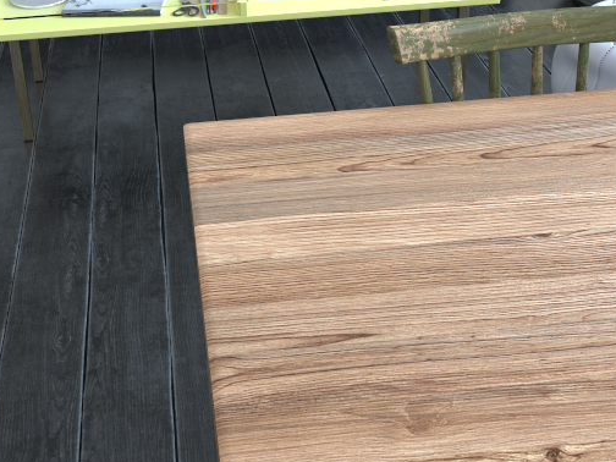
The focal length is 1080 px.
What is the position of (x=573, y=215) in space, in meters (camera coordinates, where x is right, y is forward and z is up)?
(0.30, 1.26, 0.02)

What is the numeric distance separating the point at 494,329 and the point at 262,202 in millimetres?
343

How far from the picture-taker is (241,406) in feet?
3.23

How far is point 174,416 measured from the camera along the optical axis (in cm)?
207

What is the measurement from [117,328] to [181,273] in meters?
0.24

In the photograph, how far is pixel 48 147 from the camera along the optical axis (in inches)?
117

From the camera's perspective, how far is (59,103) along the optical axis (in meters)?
3.22

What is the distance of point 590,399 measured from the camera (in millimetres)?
991

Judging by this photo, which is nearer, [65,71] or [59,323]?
[59,323]

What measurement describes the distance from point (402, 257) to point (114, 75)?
239 cm

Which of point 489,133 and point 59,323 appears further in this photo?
point 59,323

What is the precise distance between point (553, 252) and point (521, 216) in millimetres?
76

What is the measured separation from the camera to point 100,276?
2430mm

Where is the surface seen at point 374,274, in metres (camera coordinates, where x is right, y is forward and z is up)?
(0.07, 1.16, -0.05)

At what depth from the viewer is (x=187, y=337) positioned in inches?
88.2

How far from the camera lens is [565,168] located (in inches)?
53.2

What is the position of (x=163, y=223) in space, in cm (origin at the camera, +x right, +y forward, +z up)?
(-36, 267, 2)

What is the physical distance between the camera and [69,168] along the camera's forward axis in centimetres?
287

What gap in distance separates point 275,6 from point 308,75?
1.64 feet

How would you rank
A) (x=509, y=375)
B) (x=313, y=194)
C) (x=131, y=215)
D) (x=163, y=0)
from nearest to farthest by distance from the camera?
(x=509, y=375)
(x=313, y=194)
(x=131, y=215)
(x=163, y=0)

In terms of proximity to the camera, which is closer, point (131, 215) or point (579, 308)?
point (579, 308)

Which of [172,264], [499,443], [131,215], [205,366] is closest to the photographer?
[499,443]

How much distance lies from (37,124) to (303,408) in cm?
232
